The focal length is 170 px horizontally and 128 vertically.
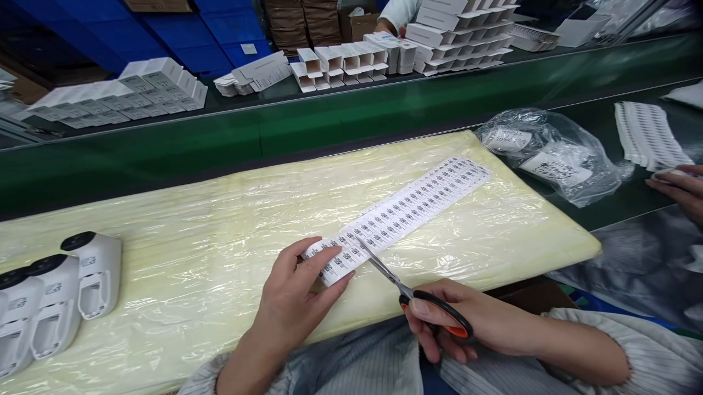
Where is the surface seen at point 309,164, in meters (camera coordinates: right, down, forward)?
(-0.096, -0.081, 0.347)

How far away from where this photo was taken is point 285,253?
0.19m

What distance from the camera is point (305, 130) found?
1.469 feet

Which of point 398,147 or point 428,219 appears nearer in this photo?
point 428,219

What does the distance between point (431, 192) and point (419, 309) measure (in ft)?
0.71

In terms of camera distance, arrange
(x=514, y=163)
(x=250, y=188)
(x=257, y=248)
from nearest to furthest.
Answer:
(x=257, y=248)
(x=250, y=188)
(x=514, y=163)

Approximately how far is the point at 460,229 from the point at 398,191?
12.4 centimetres

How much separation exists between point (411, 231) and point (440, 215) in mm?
67

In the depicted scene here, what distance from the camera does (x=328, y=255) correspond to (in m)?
0.20

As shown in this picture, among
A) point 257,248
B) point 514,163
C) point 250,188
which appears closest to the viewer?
point 257,248

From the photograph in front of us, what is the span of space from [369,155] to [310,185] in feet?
0.48

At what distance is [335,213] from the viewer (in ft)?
0.94

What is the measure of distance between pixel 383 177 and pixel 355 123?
270 millimetres

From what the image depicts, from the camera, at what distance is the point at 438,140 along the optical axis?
1.222ft

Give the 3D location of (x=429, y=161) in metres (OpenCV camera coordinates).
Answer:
(0.143, -0.086, 0.339)

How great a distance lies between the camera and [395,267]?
241mm

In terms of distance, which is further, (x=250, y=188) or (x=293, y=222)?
(x=250, y=188)

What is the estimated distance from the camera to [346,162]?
0.34 meters

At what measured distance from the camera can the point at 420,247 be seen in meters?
0.25

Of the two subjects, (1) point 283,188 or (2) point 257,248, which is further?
(1) point 283,188

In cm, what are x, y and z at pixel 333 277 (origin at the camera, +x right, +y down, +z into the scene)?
(-2.6, 12.3, 19.0)

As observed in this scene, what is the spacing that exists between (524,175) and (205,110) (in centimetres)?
86.8

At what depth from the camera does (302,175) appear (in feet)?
1.08
